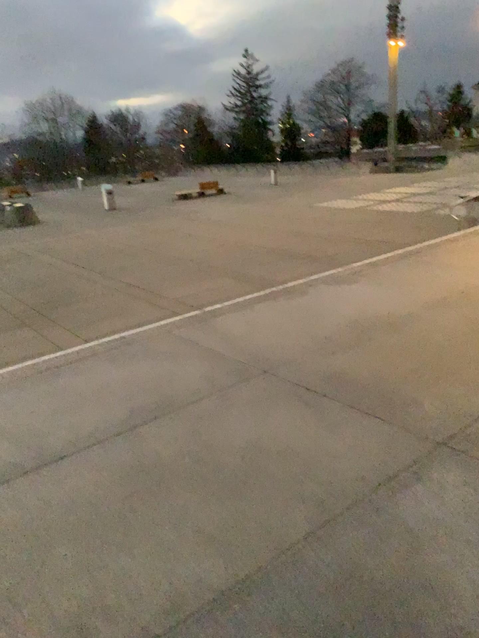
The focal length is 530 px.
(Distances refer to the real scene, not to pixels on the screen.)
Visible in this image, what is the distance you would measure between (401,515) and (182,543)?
943 millimetres

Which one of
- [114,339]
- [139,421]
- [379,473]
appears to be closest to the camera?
[379,473]

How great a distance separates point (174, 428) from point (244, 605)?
1.39 metres

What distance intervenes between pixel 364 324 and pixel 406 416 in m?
1.67

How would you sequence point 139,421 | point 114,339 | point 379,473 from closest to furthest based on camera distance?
point 379,473, point 139,421, point 114,339

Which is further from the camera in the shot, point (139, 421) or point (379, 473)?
point (139, 421)

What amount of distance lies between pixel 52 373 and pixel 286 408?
198cm

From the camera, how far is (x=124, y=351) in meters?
4.53

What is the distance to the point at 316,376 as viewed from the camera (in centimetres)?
373

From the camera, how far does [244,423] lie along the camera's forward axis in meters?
3.17

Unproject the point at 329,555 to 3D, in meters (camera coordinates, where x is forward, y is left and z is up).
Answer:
(2.10, -0.36, -0.97)

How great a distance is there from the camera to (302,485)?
8.33 ft

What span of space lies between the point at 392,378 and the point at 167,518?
1849 mm

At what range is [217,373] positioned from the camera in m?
3.90

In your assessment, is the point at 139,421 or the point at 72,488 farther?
the point at 139,421

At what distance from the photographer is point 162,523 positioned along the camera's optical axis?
2.37 meters

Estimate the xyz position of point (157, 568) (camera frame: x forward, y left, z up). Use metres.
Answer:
(2.12, 0.32, -1.02)

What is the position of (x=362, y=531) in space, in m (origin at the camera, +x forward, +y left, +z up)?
(2.21, -0.51, -0.91)

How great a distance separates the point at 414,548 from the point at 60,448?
1990 millimetres

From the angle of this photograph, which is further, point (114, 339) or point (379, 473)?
point (114, 339)

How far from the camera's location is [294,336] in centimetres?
453

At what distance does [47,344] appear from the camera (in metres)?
4.89

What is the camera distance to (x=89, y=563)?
86.0 inches
